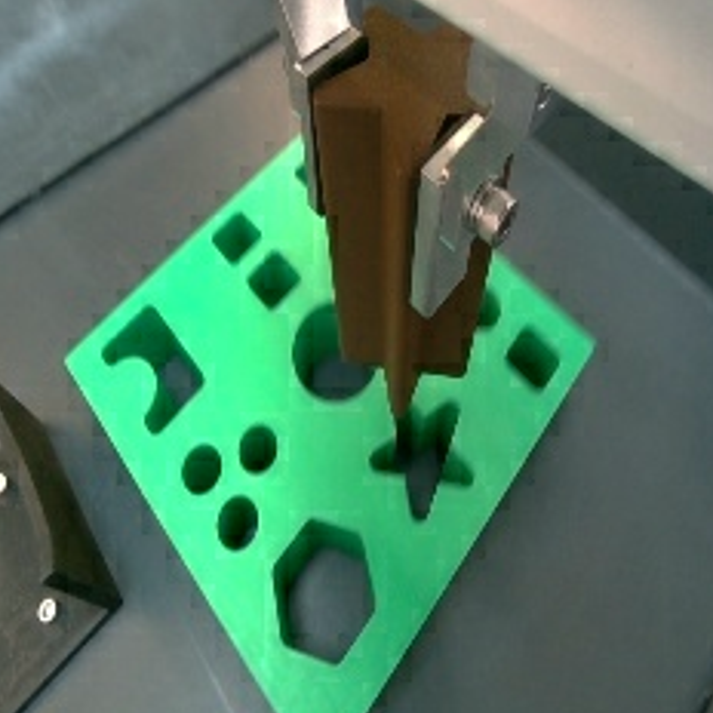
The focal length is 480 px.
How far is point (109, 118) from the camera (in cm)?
42.8
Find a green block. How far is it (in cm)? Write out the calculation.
Location: (290, 450)
Edges: (114, 314), (472, 541)
Size in the image = √((472 - 114)² + (541 - 314)²) = 424 px
True size ≈ 23.8 cm
Distance = focal length · true size / size in the image = 480 · 23.8 / 424 = 26.9 cm
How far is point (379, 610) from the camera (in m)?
0.234
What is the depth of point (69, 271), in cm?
38.0
